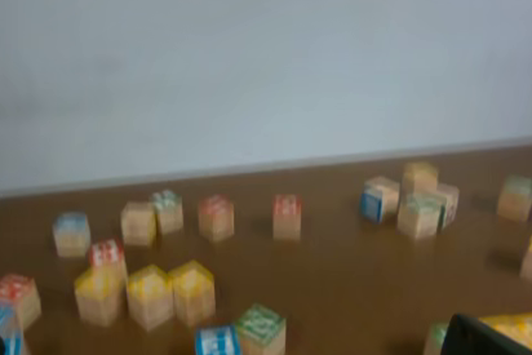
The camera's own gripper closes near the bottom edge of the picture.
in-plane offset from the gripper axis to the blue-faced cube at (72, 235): 15.0 cm left, then 16.5 cm down
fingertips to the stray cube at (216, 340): 22.0 cm
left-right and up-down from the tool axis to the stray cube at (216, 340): 0.5 cm right, then 15.3 cm down
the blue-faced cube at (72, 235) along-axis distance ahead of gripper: 32.3 cm
